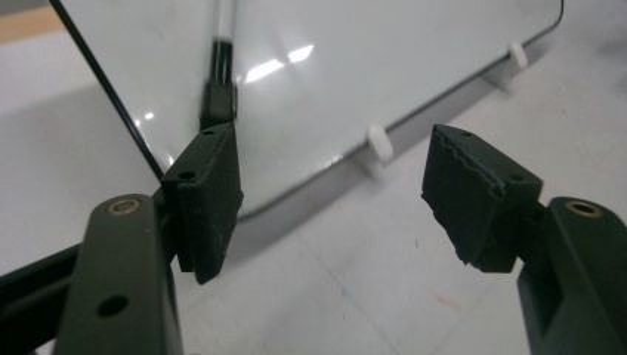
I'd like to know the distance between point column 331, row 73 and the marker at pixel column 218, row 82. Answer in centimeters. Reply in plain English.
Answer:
Estimated: 6.9 centimetres.
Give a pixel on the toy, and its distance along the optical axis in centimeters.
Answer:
I don't see any toy in this image.
